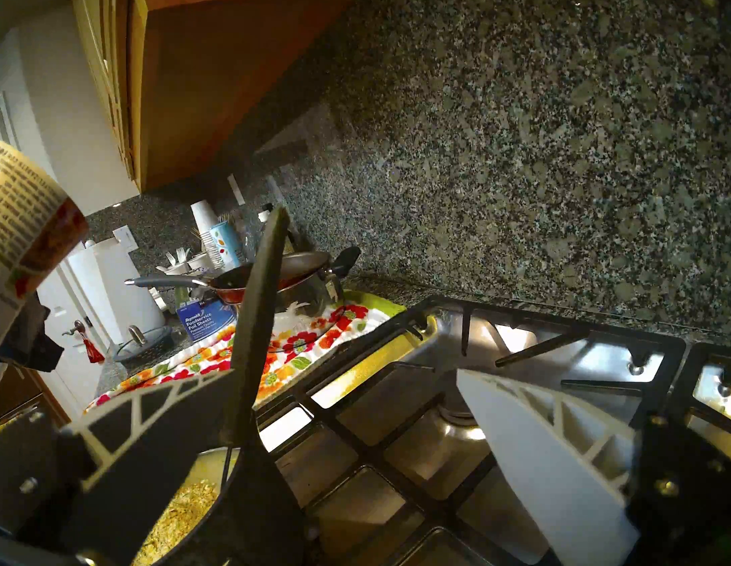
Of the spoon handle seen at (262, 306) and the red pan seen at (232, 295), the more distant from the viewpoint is the red pan.
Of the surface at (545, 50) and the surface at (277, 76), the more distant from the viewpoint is the surface at (277, 76).
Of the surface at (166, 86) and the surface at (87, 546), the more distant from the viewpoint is the surface at (166, 86).
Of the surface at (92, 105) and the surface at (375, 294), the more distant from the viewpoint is the surface at (92, 105).
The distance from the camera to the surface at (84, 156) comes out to 119.9 centimeters.
